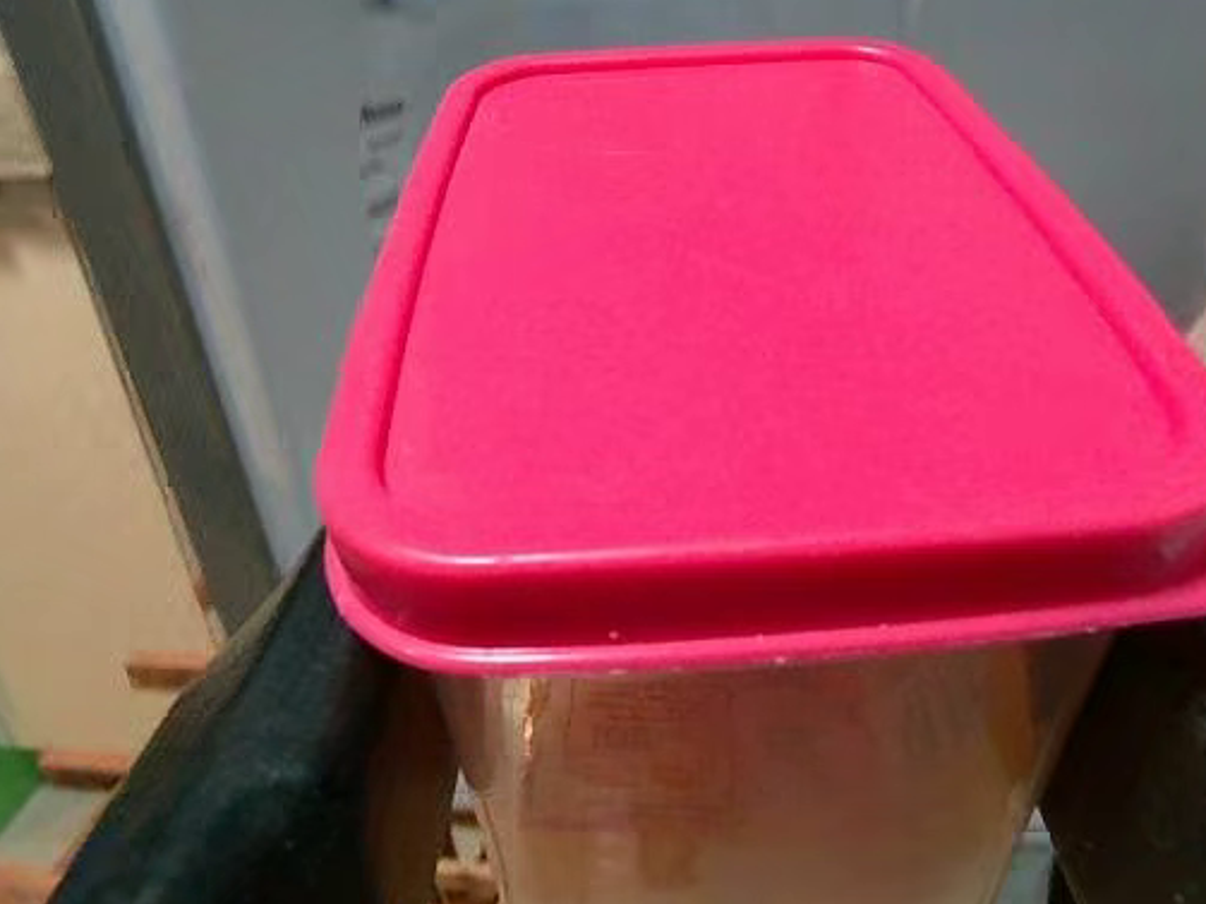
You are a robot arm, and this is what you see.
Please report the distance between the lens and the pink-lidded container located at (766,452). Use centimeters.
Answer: Around 6 cm.
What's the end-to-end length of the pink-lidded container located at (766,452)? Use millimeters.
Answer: Approximately 104 mm.
